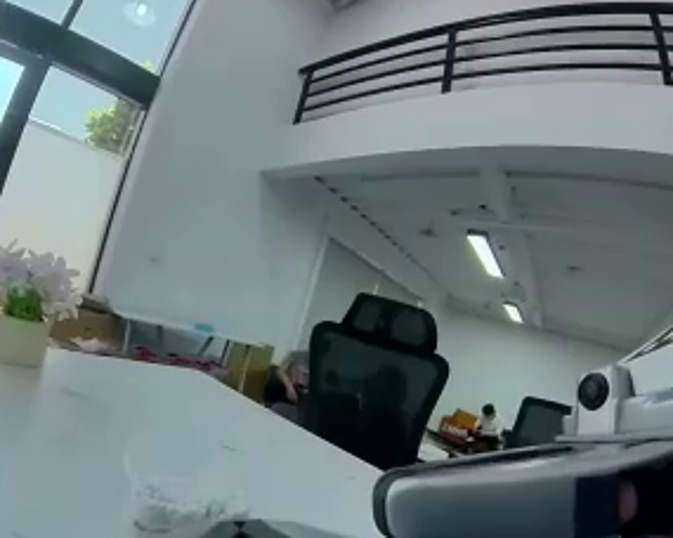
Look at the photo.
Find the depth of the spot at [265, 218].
368.2 centimetres
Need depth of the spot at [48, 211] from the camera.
225.5 centimetres
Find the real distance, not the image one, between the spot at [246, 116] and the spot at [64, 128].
168.3 centimetres
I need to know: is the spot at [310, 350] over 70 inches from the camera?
no
